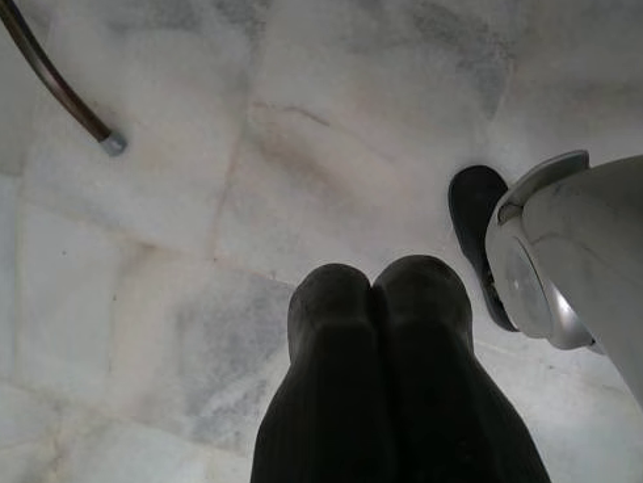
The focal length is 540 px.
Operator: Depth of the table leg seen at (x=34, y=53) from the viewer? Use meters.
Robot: 0.576 metres.
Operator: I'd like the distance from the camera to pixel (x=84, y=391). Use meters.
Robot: 0.715 metres.
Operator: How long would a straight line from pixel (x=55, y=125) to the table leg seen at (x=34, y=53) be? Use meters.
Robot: 0.119 metres.
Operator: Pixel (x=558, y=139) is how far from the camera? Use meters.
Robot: 0.574 metres.
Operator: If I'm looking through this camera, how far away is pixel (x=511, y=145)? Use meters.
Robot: 0.582 metres.
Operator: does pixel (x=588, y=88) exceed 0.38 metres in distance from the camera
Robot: Yes.
